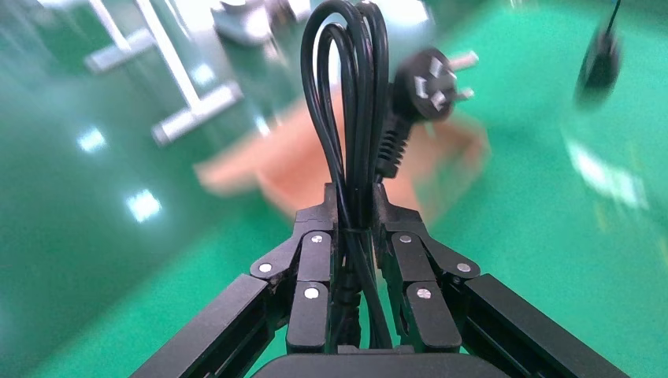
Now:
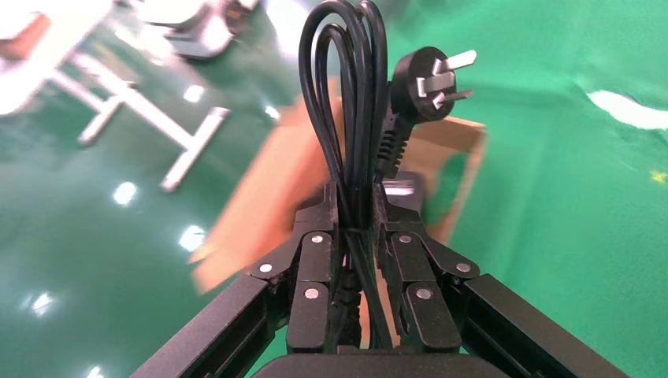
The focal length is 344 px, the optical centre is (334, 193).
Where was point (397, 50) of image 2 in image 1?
hidden
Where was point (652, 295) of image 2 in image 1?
[590, 307]
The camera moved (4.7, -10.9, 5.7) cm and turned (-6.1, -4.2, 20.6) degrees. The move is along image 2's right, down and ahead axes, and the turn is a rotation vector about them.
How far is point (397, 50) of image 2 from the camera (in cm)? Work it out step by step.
Match in image 1: hidden, so can't triangulate
Depth by eye: about 49.1 cm
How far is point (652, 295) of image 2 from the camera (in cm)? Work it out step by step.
Match in image 1: (590, 307)
Lens distortion: small
Corrected for the turn = (590, 307) rotated by (6.1, 4.2, -20.6) degrees = (646, 169)
Shift in y = 169 - 295 = -126 px
Pixels from centre = 169 - 193 = -24 px
Depth = (focal length * move down - pixels from centre * move ahead) / shift = (344 * (-10.9) - (-24) * 5.7) / (-126) = (-3749.6 - (-136.8)) / (-126) = -3612.8 / (-126) = 28.7 cm
